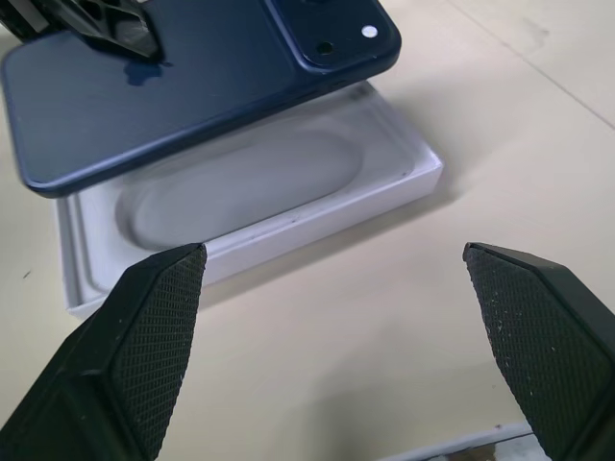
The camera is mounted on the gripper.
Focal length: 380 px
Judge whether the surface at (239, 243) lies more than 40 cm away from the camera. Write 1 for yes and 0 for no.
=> 0
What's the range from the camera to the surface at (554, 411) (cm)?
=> Approximately 6.7 cm.
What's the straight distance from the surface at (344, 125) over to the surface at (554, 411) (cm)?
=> Approximately 18.2 cm.
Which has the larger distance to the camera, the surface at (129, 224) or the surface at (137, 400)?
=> The surface at (129, 224).
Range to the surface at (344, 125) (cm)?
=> Approximately 22.2 cm.
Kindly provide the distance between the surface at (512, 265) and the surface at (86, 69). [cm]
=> Approximately 17.4 cm.
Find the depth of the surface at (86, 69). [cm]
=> Approximately 15.8 cm.
